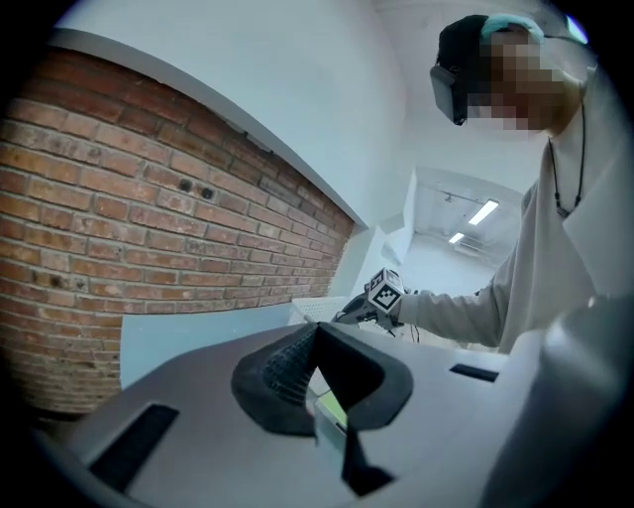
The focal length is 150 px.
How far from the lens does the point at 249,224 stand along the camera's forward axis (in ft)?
1.803

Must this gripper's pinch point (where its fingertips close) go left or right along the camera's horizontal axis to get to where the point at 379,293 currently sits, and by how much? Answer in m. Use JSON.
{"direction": "right", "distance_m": 0.142}

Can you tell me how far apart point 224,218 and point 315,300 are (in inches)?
17.52

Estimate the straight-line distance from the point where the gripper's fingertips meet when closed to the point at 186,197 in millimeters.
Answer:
510

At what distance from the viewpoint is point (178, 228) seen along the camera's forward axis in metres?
0.358

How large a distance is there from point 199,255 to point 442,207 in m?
4.820

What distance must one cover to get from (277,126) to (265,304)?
780mm

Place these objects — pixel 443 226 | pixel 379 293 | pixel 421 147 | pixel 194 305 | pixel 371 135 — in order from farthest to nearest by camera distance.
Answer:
1. pixel 443 226
2. pixel 421 147
3. pixel 371 135
4. pixel 194 305
5. pixel 379 293

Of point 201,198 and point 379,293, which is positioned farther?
point 201,198

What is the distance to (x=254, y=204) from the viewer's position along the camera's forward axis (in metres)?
0.537

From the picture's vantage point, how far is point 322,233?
0.955 meters

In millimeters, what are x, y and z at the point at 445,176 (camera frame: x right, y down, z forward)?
(1203, -699, 1067)

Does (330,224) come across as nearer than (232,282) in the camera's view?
No

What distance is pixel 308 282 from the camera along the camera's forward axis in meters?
1.013

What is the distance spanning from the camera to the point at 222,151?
1.237ft

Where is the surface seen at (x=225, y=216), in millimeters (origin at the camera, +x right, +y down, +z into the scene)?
(-320, -117, 467)

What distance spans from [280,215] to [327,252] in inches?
20.23

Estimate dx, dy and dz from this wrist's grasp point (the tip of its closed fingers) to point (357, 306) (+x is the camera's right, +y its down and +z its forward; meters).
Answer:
(0.109, 0.111, 0.308)

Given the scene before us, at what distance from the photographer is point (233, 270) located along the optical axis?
554 millimetres

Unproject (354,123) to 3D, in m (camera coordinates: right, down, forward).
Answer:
(0.184, -0.634, 0.604)

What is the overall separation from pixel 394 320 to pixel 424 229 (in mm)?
6483

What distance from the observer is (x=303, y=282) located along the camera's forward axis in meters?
0.966

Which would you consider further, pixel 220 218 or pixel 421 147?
pixel 421 147

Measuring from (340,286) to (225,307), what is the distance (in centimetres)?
93.5

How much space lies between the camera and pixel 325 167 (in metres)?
0.567

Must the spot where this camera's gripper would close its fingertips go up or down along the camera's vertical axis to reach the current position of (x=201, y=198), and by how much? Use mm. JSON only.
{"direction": "up", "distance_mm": 214}

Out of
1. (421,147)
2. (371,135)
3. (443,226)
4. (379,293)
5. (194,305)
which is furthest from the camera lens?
(443,226)
